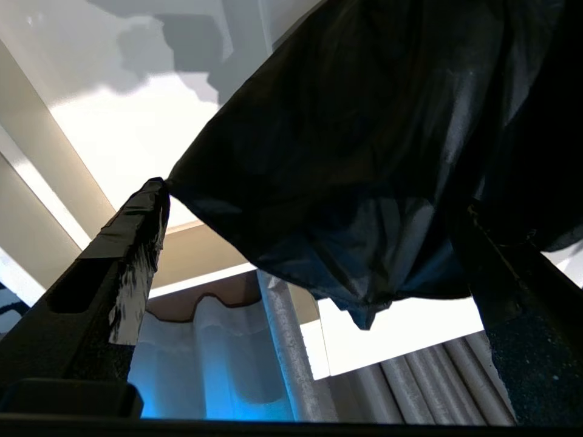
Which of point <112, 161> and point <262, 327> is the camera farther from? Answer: point <262, 327>
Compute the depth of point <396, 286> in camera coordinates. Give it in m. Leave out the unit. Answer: 0.149
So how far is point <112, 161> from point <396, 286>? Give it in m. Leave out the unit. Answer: 0.277
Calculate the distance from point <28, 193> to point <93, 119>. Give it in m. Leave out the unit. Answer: 0.082
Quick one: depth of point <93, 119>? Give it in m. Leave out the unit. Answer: 0.304
